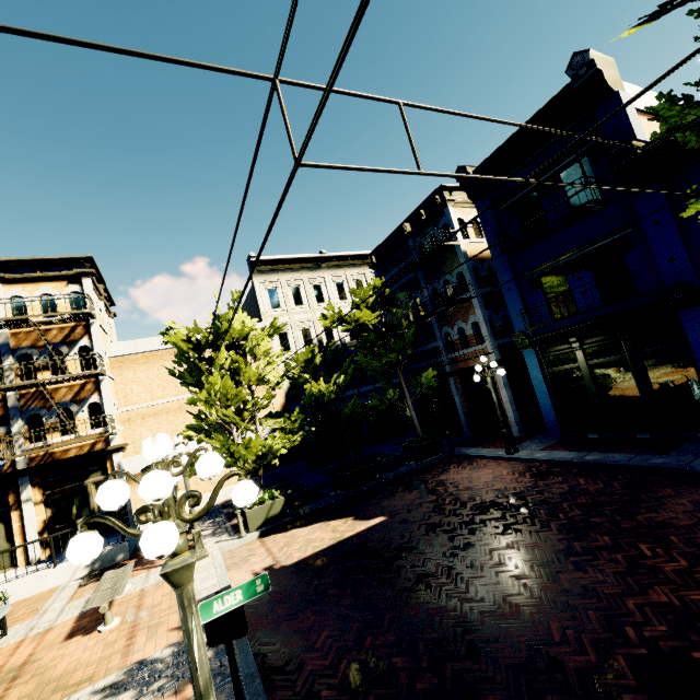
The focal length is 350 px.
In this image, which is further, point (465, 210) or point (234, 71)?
point (465, 210)

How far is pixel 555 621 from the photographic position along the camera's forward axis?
15.9 ft

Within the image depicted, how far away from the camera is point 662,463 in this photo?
8.66m

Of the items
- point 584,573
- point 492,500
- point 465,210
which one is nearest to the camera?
point 584,573

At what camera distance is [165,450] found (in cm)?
307

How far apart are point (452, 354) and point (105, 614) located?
15837 mm

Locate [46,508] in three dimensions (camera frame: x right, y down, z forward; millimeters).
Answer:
(-11802, 6145, 13609)

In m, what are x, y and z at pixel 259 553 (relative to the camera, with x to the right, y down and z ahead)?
(-2.58, 5.82, 9.99)

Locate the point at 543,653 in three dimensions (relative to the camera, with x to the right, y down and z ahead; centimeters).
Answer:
(243, 383, 441)

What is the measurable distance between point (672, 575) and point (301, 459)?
18211 millimetres

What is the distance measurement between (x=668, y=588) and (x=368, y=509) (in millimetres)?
7738

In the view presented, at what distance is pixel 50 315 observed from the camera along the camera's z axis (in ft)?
49.3

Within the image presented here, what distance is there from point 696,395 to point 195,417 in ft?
42.4

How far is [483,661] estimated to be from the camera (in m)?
4.52

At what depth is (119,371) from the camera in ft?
57.8

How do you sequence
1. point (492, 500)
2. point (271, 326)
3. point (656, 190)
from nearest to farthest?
point (656, 190) < point (492, 500) < point (271, 326)

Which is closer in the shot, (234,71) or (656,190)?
(234,71)

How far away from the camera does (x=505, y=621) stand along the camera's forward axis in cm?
509

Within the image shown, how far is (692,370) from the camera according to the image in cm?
978

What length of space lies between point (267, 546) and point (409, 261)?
14.9 m

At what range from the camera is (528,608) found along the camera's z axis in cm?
523

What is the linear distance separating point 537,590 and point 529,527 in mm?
2156

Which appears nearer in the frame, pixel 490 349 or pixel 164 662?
pixel 164 662
